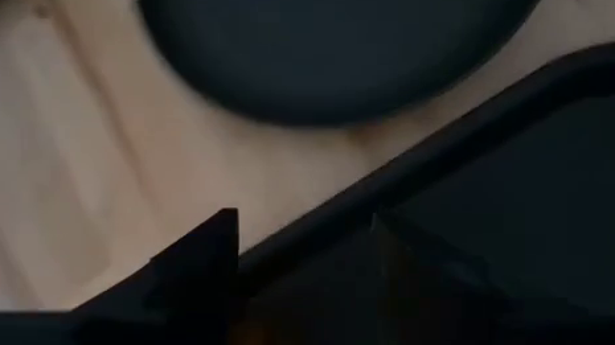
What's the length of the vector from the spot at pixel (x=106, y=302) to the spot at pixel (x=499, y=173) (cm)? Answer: Approximately 21.2 cm
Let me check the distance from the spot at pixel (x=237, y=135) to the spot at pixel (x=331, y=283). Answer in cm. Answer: Approximately 10.7 cm
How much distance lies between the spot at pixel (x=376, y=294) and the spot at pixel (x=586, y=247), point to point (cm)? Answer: Approximately 10.4 cm
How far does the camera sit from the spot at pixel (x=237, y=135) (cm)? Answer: Approximately 27.0 cm
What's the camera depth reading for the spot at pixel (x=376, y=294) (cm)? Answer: Approximately 23.8 cm
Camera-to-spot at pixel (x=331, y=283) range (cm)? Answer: Approximately 24.4 cm
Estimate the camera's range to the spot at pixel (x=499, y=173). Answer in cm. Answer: Approximately 22.8 cm
